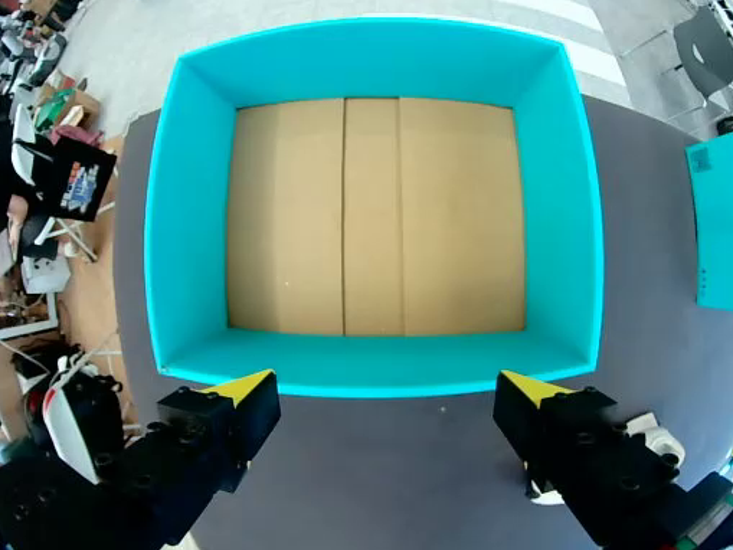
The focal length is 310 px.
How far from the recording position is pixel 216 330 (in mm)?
318

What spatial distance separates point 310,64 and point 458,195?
0.216 meters

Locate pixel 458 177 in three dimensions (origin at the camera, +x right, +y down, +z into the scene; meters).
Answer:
(0.104, -0.110, 0.321)

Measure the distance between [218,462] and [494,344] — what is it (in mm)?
276

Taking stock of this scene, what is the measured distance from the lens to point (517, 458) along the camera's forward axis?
1.120 ft

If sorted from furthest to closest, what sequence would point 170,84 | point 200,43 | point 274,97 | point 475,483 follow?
point 200,43, point 475,483, point 274,97, point 170,84

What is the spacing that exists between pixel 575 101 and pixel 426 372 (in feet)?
0.856

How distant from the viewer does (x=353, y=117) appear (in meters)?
0.323

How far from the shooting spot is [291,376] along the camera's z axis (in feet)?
0.731

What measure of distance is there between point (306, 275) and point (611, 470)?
323 mm

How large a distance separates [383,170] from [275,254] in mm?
154

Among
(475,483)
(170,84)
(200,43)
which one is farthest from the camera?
(200,43)

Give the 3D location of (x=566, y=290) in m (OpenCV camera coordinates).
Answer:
(0.181, 0.016, 0.234)

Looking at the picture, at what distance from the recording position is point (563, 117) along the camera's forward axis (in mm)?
205

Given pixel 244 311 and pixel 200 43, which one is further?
pixel 200 43

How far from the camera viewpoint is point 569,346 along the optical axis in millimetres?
225

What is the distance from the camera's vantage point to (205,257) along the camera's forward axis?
0.979ft

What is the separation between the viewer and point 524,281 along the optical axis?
324 millimetres

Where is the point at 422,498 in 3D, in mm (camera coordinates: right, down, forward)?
(74, 328, 351)

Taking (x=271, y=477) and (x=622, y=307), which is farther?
(x=271, y=477)

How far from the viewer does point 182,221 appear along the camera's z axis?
254mm

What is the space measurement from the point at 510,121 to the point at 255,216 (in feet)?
1.090

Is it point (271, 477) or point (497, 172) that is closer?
point (497, 172)
